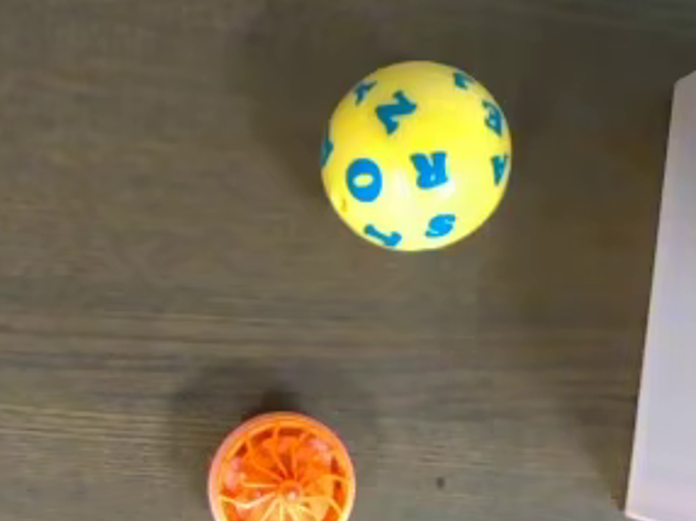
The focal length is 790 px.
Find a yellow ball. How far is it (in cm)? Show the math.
Position in the image: (414, 152)
Endpoints: (322, 155), (509, 155)
Size in pixels = 509 − 322 = 187 px
Real size ≈ 6.2 cm
Depth = focal length × real size / size in pixels = 790 × 6.2 / 187 = 26.2 cm
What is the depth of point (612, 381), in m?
0.325
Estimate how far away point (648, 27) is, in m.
0.338
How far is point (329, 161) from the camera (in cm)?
27.4
